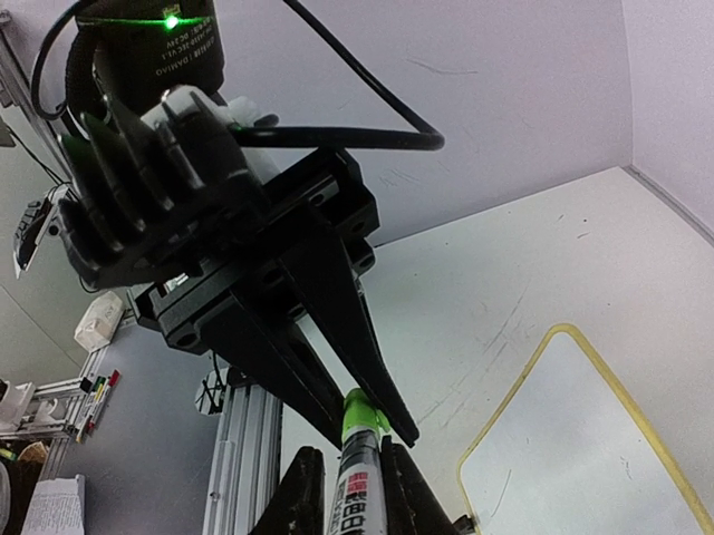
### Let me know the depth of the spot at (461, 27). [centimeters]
50.9 cm

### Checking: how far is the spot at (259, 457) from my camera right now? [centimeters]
46.1 cm

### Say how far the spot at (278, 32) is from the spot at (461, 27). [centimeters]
28.7 cm

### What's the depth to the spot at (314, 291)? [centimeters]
12.5 cm

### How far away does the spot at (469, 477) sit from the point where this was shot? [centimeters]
32.2 cm

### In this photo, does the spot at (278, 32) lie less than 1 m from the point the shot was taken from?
Yep

